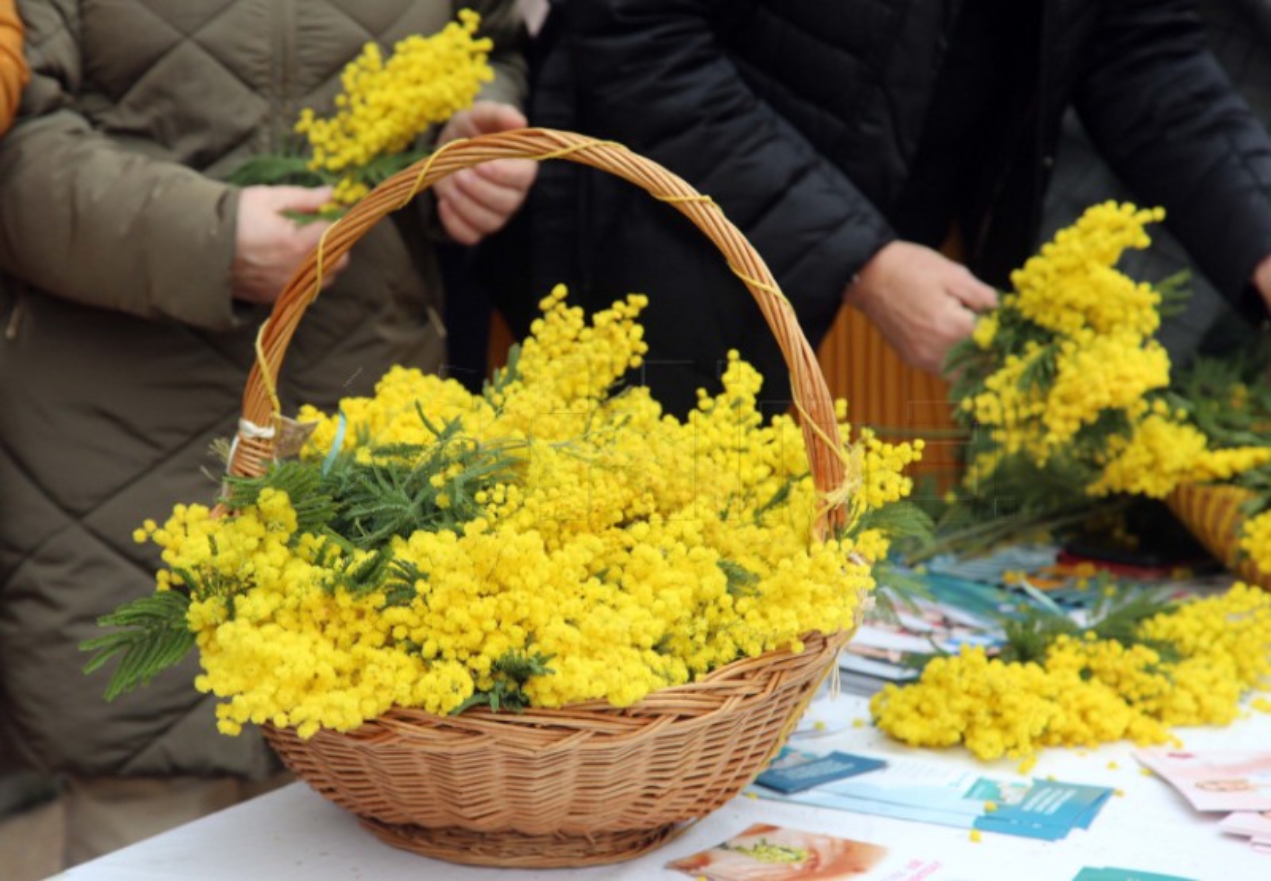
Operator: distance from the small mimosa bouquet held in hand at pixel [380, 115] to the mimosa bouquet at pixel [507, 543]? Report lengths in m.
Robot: approx 0.59 metres
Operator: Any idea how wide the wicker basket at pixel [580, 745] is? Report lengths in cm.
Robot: Roughly 34 centimetres.
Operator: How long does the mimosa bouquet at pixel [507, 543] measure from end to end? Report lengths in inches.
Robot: I make the mimosa bouquet at pixel [507, 543] about 19 inches.
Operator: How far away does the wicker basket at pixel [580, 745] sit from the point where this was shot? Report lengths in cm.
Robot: Roughly 109 centimetres.
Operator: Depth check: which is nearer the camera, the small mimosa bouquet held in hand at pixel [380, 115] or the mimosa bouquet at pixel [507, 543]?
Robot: It's the mimosa bouquet.
